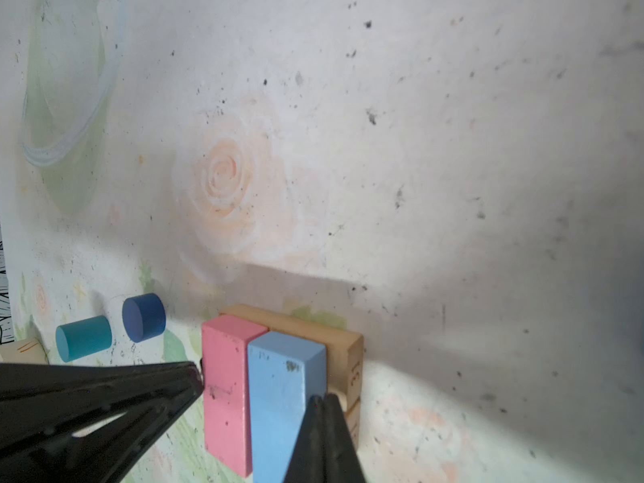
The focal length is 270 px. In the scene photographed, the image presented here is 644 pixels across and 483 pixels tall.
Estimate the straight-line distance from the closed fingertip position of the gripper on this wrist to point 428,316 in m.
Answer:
0.05

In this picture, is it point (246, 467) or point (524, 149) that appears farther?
point (246, 467)

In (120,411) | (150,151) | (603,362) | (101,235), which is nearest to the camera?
(603,362)

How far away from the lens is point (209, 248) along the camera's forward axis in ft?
0.53

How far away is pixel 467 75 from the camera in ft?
0.29

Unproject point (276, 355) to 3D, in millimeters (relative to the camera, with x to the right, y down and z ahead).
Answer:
(-17, 39, 96)

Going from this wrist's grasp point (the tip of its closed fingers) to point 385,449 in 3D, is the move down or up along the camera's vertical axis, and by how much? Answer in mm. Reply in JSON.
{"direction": "down", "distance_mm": 26}

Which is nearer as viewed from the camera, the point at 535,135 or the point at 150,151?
the point at 535,135

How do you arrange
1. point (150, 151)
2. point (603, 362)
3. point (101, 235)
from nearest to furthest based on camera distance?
point (603, 362) → point (150, 151) → point (101, 235)

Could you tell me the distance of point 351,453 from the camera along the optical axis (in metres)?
0.07

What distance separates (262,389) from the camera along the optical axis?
101 millimetres

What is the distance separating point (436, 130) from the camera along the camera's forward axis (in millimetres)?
93

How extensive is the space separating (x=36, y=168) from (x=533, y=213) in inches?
17.94

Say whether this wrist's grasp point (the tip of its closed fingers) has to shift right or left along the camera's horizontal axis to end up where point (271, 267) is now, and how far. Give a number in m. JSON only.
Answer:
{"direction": "left", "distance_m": 0.024}

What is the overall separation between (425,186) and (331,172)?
3.9 centimetres

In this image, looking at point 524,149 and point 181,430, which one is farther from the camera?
point 181,430

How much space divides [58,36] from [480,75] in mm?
351

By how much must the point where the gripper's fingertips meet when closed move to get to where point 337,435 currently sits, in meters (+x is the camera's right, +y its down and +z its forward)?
(0.005, -0.007, -0.021)

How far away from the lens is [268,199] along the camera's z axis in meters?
0.13

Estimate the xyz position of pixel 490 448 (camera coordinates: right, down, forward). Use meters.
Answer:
(0.058, 0.066, 0.089)

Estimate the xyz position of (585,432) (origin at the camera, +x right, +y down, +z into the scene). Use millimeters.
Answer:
(77, 52, 76)

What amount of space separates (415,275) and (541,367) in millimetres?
45

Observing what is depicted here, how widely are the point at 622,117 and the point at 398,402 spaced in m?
0.11

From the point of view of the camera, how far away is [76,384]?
101 mm

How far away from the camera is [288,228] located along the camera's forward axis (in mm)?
129

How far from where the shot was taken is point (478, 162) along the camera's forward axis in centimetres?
8.7

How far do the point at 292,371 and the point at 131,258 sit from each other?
0.607 feet
